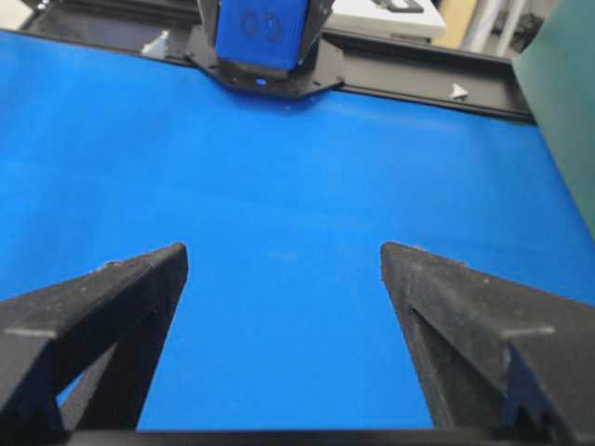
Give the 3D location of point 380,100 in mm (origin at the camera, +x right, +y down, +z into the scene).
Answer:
(108, -164, 758)

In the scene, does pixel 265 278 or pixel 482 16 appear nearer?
pixel 265 278

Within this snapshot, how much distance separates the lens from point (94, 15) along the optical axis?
2.725ft

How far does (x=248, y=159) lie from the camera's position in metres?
0.622

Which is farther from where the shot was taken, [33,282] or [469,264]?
[469,264]

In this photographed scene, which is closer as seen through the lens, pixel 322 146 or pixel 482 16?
pixel 322 146

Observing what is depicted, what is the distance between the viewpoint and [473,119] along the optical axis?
2.511 ft

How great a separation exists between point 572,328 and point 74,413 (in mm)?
90

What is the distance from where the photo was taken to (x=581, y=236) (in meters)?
0.624

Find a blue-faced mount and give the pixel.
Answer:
(261, 38)

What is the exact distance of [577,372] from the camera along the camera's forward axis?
79 mm

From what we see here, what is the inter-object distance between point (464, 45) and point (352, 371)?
2141 millimetres

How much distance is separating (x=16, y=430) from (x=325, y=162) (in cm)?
57.6

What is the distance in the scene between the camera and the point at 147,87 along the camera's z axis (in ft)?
2.257

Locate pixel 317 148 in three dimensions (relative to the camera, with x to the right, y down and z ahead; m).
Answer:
(0.025, -0.091, 0.658)

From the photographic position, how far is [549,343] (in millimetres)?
84

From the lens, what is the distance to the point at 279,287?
499mm

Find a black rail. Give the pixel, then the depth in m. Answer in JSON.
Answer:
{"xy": [418, 88], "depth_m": 0.808}

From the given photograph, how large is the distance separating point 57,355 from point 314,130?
0.614m
